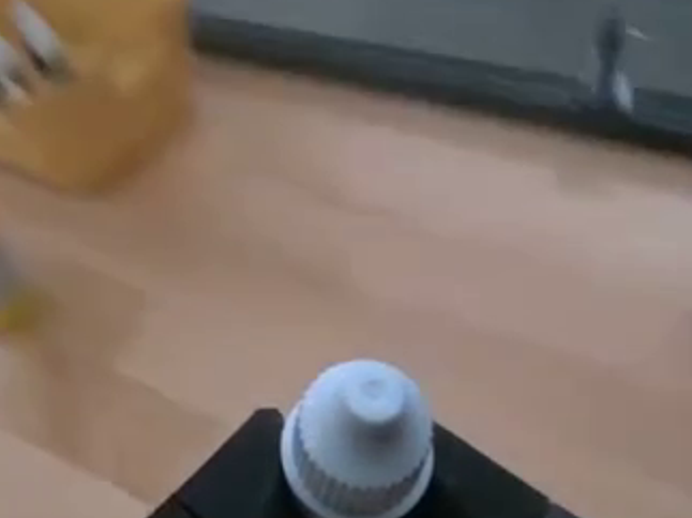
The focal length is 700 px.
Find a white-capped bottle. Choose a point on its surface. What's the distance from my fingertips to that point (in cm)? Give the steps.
Where the fingertips would meet: pixel (349, 430), depth ≈ 10.9 cm
White-capped bottle: pixel (356, 444), depth ≈ 7.6 cm
Forward = object depth − fingertip depth = 7.6 − 10.9 = -3.3 cm
Right of the fingertips ≈ -0.2 cm
Down from the fingertips ≈ -0.4 cm
Straight-line distance = √(forward² + right² + down²) = √((-3.3)² + (-0.2)² + (-0.4)²) = 3.3 cm
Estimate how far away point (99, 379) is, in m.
0.339
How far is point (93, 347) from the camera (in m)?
0.352
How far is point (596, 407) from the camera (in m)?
0.295
